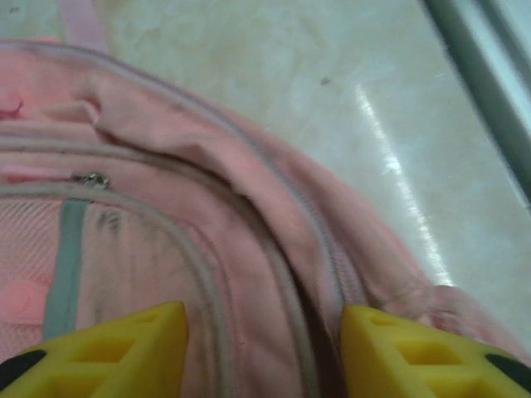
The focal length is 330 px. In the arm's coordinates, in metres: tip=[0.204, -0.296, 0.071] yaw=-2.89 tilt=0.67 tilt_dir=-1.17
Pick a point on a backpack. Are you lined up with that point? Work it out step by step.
Backpack: at (166, 191)
Where the gripper would land, going straight down: (267, 314)
Gap right in the picture ~ -0.041 m
Gap up in the picture ~ 0.045 m
Picture right, in the arm's axes = (cos(yaw), sin(yaw)) = (cos(-2.89), sin(-2.89)) = (-0.969, -0.249)
Picture up, in the arm's axes = (-sin(yaw), cos(yaw)) = (0.249, -0.969)
Move = gap right * picture right + gap up * picture up = -0.041 * (-0.969, -0.249) + 0.045 * (0.249, -0.969) = (0.051, -0.033) m
New position = tip + move = (0.204, -0.296) + (0.051, -0.033) = (0.255, -0.329) m
Length of the move = sqrt(0.051**2 + (-0.033)**2) = 0.061 m
Lined up (within 0.02 m)? 0.061 >= 0.02, so no
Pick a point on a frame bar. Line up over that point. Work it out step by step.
Frame bar: at (489, 66)
Where the gripper would land, going straight down: (267, 314)
Gap right in the picture ~ 0.106 m
Gap up in the picture ~ 0.113 m
Picture right, in the arm's axes = (cos(yaw), sin(yaw)) = (cos(-2.89), sin(-2.89)) = (-0.969, -0.249)
Picture up, in the arm's axes = (-sin(yaw), cos(yaw)) = (0.249, -0.969)
Move = gap right * picture right + gap up * picture up = 0.106 * (-0.969, -0.249) + 0.113 * (0.249, -0.969) = (-0.075, -0.136) m
New position = tip + move = (0.204, -0.296) + (-0.075, -0.136) = (0.129, -0.432) m
Length of the move = sqrt((-0.075)**2 + (-0.136)**2) = 0.155 m
Lined up before moving (within 0.02 m)? 0.155 >= 0.02, so no
